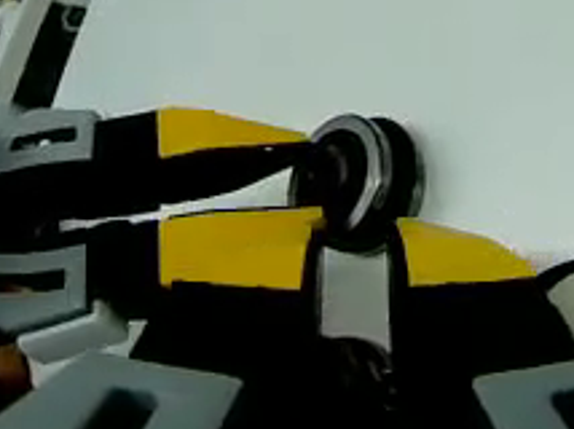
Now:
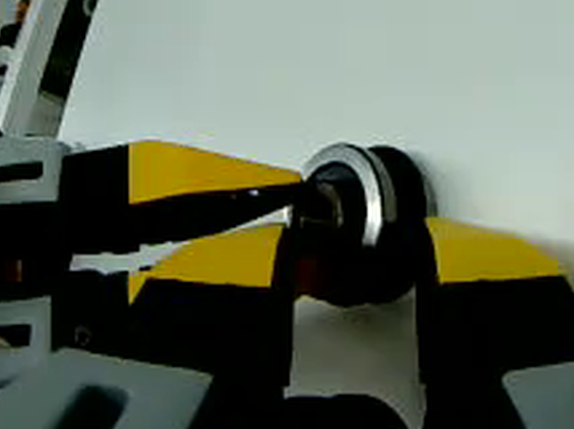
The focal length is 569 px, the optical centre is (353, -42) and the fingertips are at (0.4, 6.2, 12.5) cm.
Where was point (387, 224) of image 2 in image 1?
[383, 185]
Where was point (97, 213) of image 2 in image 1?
[129, 169]
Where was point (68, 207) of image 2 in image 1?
[101, 164]
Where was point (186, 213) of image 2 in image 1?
[211, 166]
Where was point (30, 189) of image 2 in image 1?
[66, 149]
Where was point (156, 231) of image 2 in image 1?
[185, 185]
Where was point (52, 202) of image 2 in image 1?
[86, 160]
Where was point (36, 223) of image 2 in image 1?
[69, 182]
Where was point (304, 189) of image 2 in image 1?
[313, 148]
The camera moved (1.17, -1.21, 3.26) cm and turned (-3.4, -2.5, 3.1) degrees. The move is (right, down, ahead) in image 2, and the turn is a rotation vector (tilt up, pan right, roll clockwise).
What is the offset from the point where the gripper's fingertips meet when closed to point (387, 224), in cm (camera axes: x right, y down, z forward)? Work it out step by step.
Same point in image 1: (383, 185)
Lens distortion: too large to triangulate
Depth by eye ~ 11.5 cm
Right of the camera ~ 0.7 cm
Down from the camera ~ 5.8 cm
From the fingertips = (right, down, depth) - fingertips = (0.7, 5.8, 11.5) - (0.4, 6.2, 12.5) = (0.3, -0.4, -1.0) cm
Between the fingers? yes
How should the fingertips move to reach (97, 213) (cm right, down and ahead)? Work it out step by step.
Same point in image 1: (129, 169)
Lens distortion: too large to triangulate
Depth by eye ~ 13.2 cm
Right of the camera ~ -6.9 cm
Down from the camera ~ 6.9 cm
From the fingertips = (right, down, depth) - fingertips = (-6.9, 6.9, 13.2) - (0.4, 6.2, 12.5) = (-7.3, 0.7, 0.7) cm
Between the fingers? no
